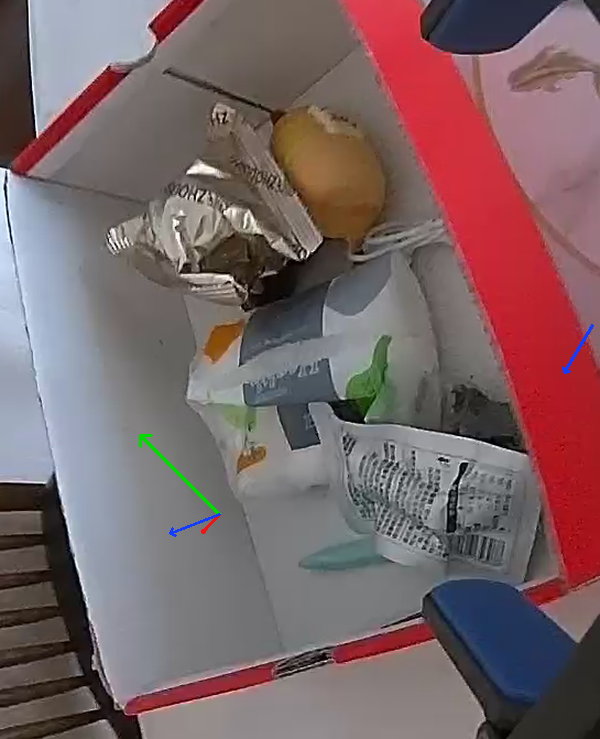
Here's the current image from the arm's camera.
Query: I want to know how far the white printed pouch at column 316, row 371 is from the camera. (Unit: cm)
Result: The white printed pouch at column 316, row 371 sits about 35.2 centimeters away.
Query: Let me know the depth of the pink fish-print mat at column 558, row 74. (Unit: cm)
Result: Around 33.8 centimeters.
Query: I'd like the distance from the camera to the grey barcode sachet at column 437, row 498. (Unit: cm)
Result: Its depth is about 32.4 centimeters.
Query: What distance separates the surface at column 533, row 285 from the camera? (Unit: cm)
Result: 29.2 centimeters, roughly.
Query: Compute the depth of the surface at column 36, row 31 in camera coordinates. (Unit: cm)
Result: Around 61.5 centimeters.
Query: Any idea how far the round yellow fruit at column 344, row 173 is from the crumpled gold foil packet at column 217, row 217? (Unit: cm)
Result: ~5.9 centimeters
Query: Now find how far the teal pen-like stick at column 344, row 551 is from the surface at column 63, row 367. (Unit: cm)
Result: The distance is about 16.2 centimeters.
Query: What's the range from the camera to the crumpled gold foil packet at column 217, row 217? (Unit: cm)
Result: Depth: 35.1 centimeters.
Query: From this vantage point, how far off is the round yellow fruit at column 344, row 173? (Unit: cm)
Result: It's 35.3 centimeters away.
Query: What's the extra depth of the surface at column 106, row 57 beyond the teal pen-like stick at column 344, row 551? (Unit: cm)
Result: About 16.2 centimeters further away.
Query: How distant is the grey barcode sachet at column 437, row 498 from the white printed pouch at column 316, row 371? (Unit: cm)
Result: Straight line: 7.5 centimeters.
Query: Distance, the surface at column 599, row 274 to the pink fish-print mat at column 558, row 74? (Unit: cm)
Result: About 9.2 centimeters apart.
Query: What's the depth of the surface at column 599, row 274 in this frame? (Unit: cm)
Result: Somewhere near 32.4 centimeters.
